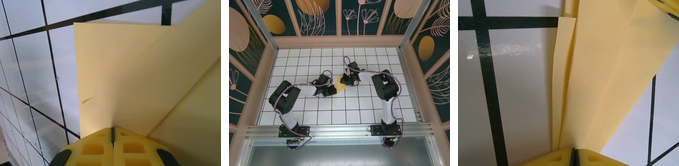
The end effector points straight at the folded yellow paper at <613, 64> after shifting 1.9 centimetres right and 3.7 centimetres up.
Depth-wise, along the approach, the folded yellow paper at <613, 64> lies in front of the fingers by 2.6 centimetres.
